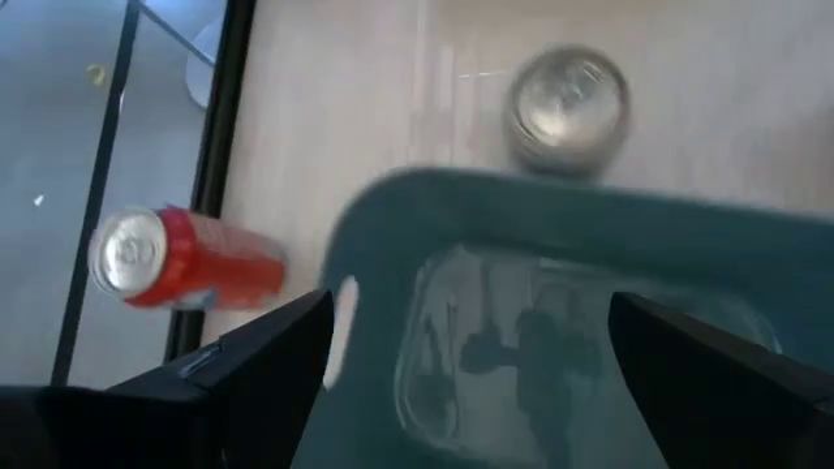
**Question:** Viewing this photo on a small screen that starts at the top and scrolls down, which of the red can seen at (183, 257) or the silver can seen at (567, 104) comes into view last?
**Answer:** The red can.

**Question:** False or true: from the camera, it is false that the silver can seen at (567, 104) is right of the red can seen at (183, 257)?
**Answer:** False.

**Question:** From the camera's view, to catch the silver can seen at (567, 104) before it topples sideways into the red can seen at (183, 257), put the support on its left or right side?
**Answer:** Left.

